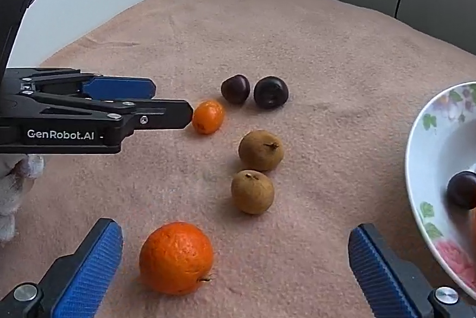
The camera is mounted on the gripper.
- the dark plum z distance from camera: 16 cm.
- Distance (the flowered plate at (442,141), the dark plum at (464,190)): 4 cm.
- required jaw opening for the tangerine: 4 cm.
